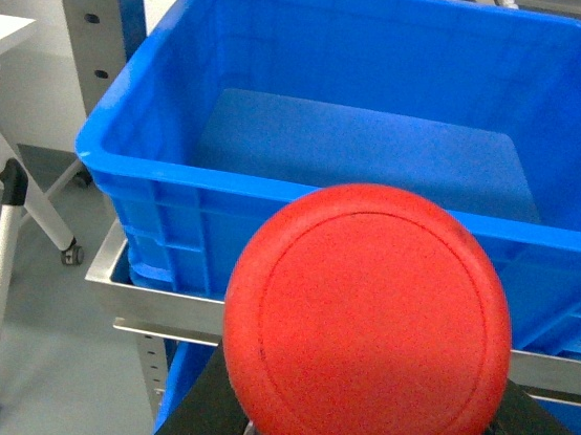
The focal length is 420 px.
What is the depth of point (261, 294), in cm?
6.5
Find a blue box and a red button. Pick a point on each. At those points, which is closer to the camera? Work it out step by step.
Blue box: pixel (278, 86), depth ~ 54.7 cm
Red button: pixel (366, 325), depth ~ 6.3 cm
Comparison: 6.3 < 54.7
Closer: red button
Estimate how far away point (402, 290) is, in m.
0.064
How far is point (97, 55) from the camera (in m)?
0.349
